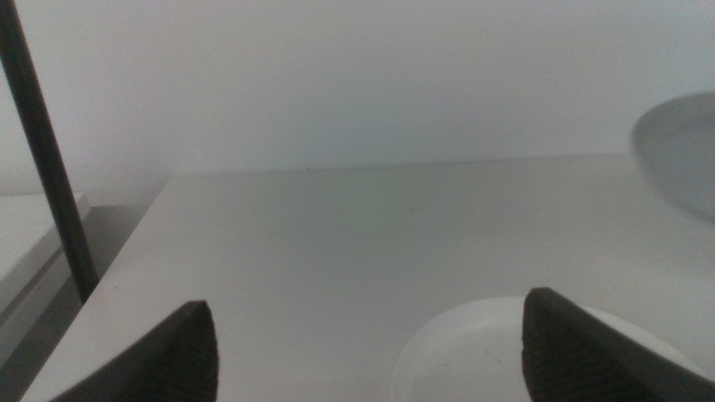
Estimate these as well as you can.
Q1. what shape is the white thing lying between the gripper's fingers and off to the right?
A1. it's round with a raised rim, like a plate or shallow dish.

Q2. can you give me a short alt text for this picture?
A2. a robot gripper's view of a pale tabletop with a white dish, a blurry grey object and a dark post.

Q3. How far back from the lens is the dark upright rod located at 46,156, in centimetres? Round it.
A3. 39 centimetres, roughly.

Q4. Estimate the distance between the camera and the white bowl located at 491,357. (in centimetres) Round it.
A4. 34 centimetres from the camera.

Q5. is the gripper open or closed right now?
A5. it's open

